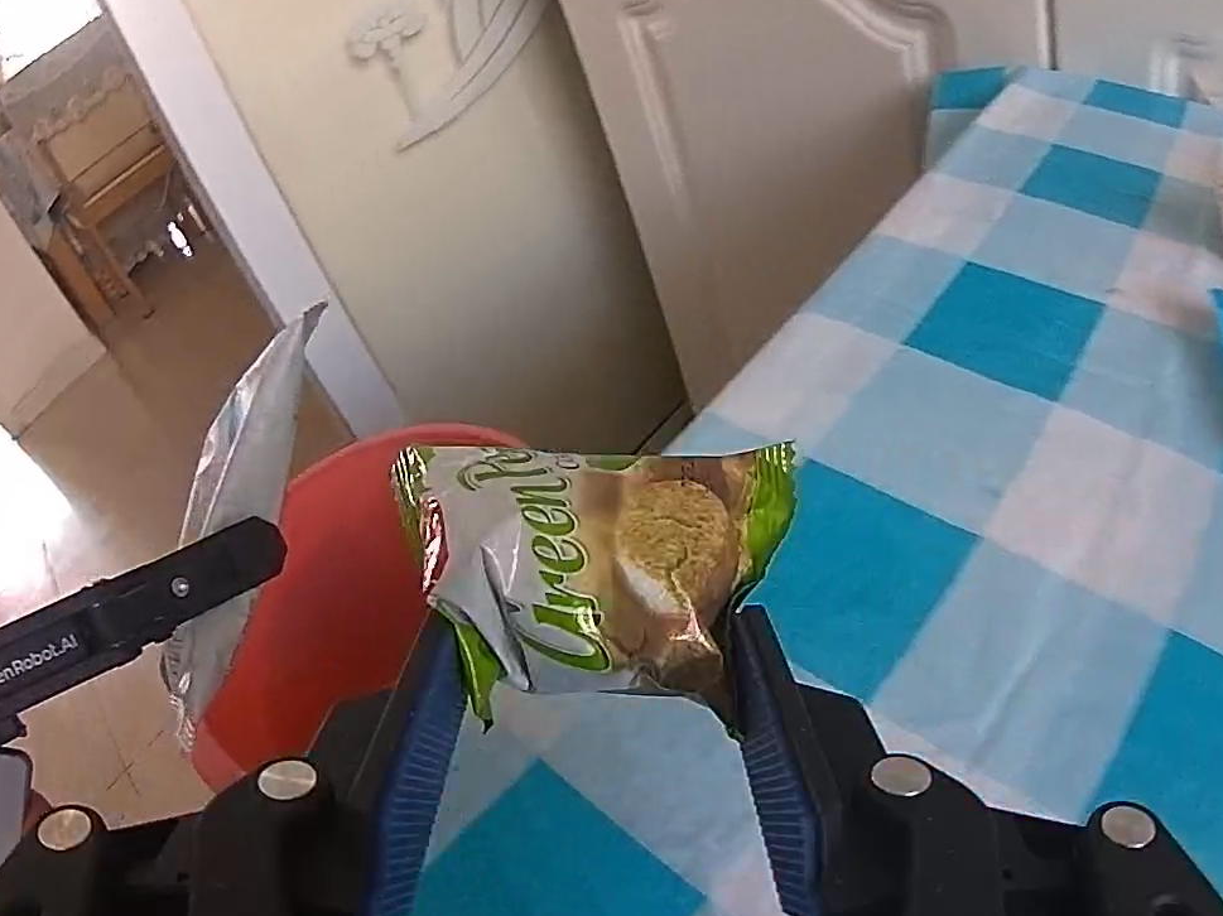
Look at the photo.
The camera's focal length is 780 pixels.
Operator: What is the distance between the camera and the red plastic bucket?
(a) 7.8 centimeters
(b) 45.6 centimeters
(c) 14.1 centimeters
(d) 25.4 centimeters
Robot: (b) 45.6 centimeters
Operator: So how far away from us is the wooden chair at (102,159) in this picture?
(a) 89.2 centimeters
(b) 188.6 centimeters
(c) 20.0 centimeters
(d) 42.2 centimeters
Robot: (b) 188.6 centimeters
